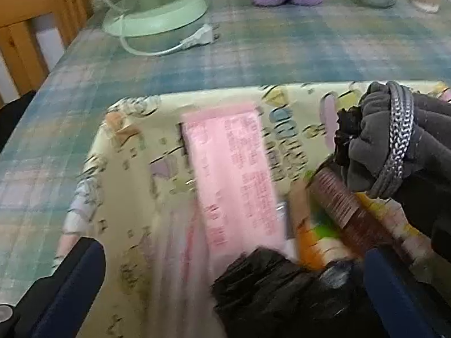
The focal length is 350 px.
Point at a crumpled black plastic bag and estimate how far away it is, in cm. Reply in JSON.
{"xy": [297, 312], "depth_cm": 13.2}
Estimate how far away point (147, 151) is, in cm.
19.8
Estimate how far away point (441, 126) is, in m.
0.097
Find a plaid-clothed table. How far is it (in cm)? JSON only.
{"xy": [342, 44], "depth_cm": 42.3}
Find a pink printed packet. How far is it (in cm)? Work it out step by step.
Pixel: (234, 164)
Opposite edges: (197, 193), (271, 178)
Size in pixels = √((271 - 197)² + (193 - 178)²) = 76 px
True size ≈ 3.9 cm
Depth = focal length × true size / size in pixels = 350 × 3.9 / 76 = 18.0 cm
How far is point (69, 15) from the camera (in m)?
0.575
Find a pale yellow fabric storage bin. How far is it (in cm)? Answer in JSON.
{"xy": [126, 192], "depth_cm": 17.3}
